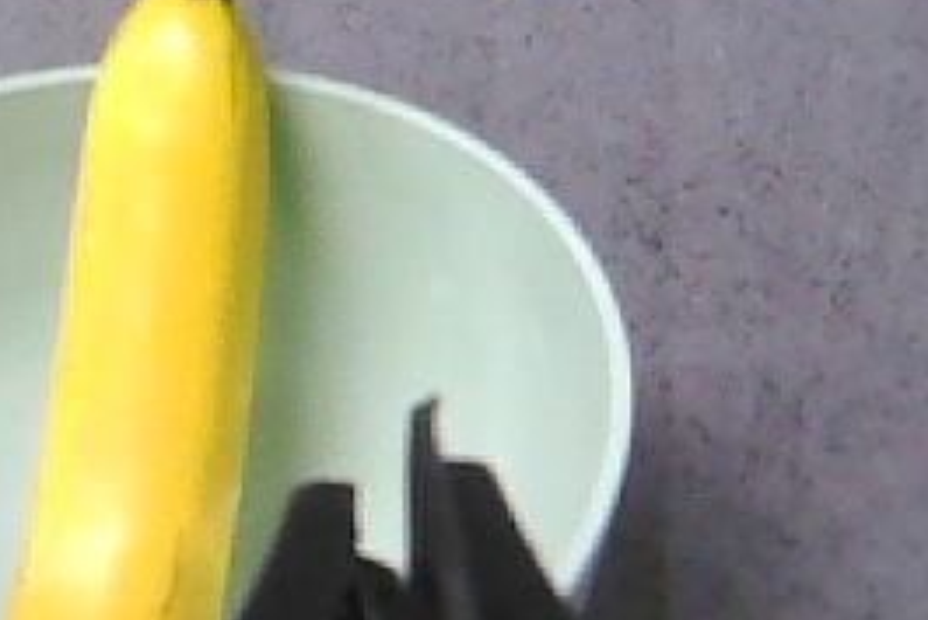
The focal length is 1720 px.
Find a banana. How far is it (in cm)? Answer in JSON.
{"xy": [113, 614], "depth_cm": 31.0}
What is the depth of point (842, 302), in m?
0.445
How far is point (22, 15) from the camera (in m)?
0.588
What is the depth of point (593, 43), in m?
0.550
